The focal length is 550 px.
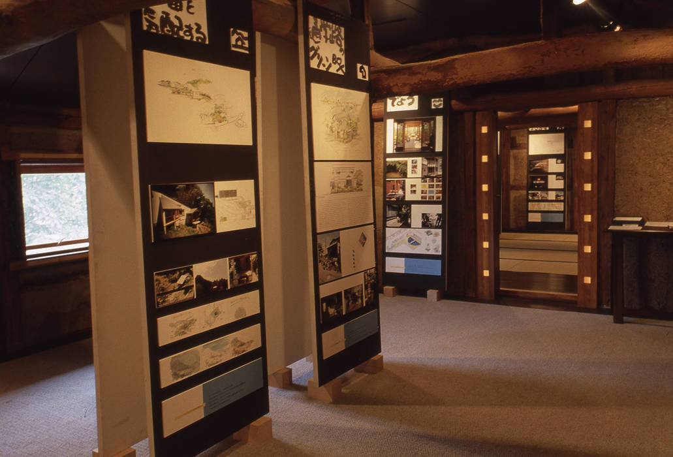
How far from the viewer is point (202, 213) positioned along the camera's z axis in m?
2.76

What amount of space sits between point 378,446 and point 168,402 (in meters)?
1.20

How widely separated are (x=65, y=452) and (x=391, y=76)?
3700 mm

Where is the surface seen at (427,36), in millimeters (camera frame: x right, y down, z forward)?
(1097, -2325, 6598)

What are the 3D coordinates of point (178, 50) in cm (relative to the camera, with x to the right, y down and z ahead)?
(-76, -85, 262)

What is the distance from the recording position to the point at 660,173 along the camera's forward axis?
5.43 meters

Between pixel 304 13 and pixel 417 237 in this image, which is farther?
pixel 417 237

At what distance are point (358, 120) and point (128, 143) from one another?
1.72 meters

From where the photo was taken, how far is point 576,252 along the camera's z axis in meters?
9.27

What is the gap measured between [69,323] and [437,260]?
3.92m

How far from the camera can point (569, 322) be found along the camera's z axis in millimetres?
5363

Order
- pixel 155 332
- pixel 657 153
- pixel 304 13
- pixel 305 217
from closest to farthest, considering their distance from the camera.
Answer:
pixel 155 332
pixel 304 13
pixel 305 217
pixel 657 153

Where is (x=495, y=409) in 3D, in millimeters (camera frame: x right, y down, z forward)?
(1021, 1166, 3512)

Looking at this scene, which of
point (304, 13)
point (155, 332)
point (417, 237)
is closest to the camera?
point (155, 332)

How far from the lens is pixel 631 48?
4195 millimetres

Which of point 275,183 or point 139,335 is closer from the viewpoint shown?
point 139,335

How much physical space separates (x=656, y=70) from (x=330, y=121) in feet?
12.2

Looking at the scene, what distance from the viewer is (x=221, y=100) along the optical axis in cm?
285

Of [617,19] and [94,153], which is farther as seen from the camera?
[617,19]

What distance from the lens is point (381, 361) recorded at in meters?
4.25

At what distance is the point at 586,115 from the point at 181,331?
476cm

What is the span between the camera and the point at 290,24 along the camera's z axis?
3.58 meters

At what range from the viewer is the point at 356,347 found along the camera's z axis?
3.99m
